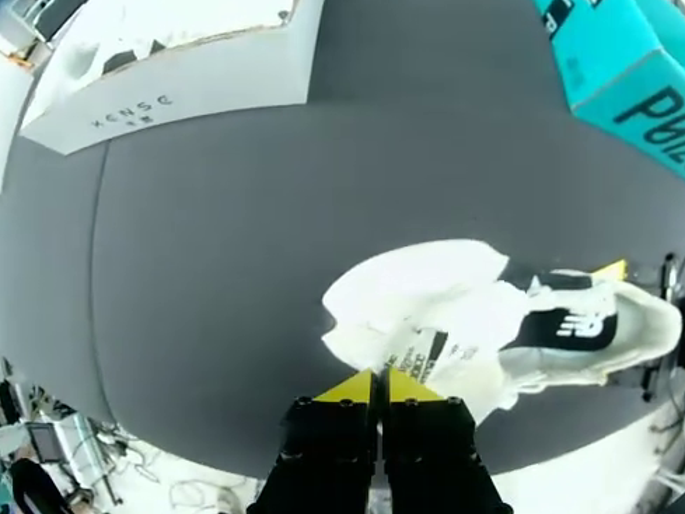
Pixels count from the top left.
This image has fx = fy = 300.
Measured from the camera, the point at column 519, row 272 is twenty-three centimetres away.
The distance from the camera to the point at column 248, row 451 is twenty-four centimetres.
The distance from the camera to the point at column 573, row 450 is twenty-two centimetres.
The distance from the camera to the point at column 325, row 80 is twenty-five centimetres.
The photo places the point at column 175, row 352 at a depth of twenty-four centimetres.
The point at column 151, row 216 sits twenty-five centimetres from the camera.
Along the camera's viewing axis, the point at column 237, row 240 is twenty-four centimetres out.
